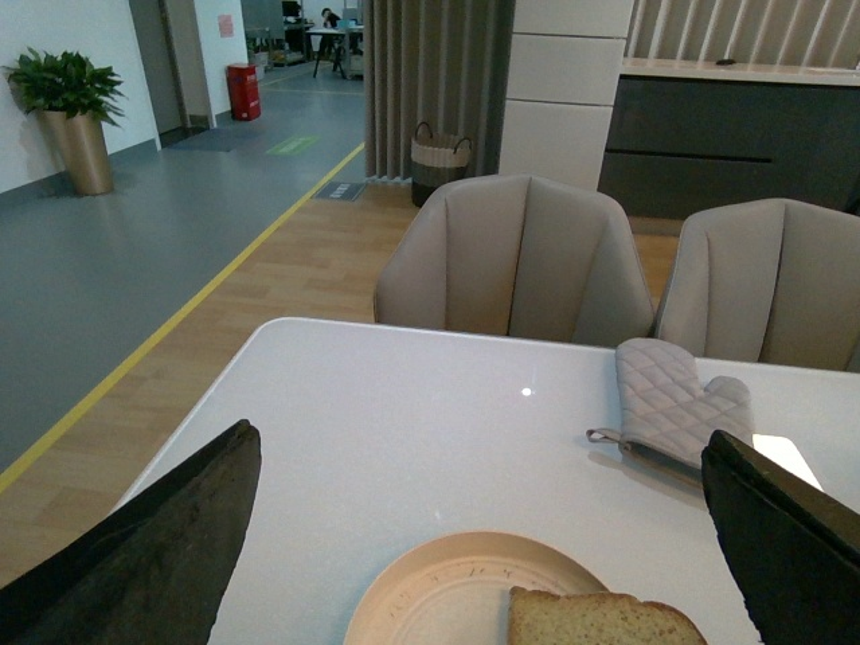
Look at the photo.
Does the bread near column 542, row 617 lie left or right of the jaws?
Right
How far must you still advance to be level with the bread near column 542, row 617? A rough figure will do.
6 in
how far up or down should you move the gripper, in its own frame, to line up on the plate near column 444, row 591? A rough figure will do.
Down by 13 in
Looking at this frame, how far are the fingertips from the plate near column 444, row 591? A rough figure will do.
15 in
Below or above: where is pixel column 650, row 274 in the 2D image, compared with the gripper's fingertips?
Above
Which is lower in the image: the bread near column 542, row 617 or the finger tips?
The bread near column 542, row 617
